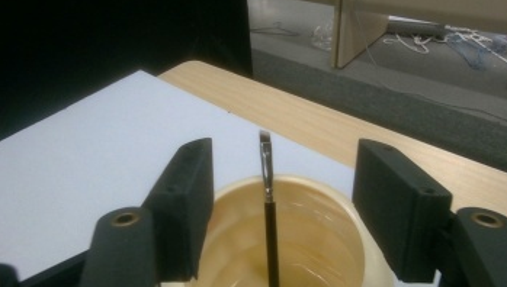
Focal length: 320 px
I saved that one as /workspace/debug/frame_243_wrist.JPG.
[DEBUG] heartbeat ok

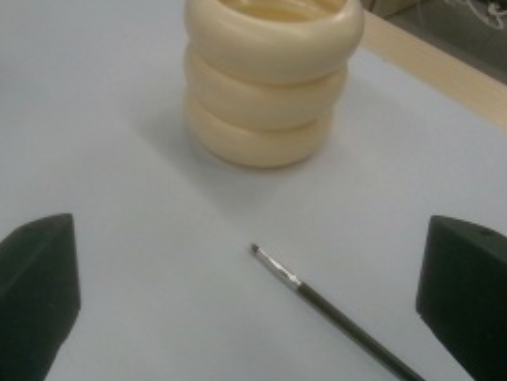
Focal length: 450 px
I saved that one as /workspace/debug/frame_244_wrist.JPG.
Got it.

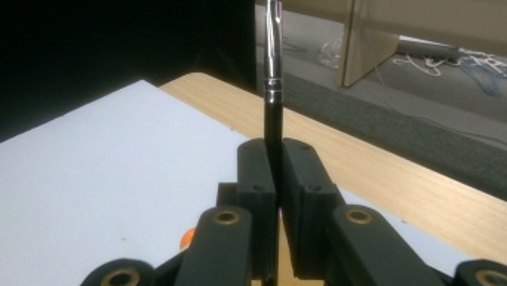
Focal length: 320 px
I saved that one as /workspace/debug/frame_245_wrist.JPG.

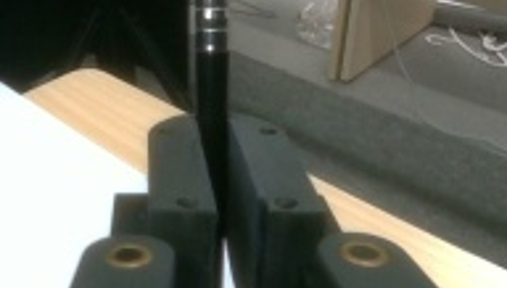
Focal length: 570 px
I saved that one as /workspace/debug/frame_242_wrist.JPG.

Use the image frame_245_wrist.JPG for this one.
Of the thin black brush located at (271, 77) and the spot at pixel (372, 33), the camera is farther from the spot at pixel (372, 33).
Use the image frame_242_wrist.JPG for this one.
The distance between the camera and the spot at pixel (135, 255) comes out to 7 cm.
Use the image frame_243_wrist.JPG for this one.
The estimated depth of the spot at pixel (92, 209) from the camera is 29 cm.
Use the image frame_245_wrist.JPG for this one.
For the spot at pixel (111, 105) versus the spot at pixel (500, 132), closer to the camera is the spot at pixel (111, 105).
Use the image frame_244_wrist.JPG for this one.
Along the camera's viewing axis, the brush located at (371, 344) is 23 cm out.
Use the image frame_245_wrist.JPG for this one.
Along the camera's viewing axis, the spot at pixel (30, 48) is 73 cm out.
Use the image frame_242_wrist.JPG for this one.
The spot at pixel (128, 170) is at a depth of 40 cm.
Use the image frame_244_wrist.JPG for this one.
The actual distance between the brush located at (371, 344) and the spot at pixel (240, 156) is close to 13 cm.
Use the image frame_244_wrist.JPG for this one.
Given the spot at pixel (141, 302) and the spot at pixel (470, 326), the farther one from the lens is the spot at pixel (141, 302).
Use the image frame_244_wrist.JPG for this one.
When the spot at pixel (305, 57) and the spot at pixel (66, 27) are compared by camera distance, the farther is the spot at pixel (66, 27).
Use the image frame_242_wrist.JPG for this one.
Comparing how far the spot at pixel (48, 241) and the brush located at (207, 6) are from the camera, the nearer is the brush located at (207, 6).
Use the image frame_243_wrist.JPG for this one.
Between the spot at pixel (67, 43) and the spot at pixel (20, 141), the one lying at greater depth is the spot at pixel (67, 43).
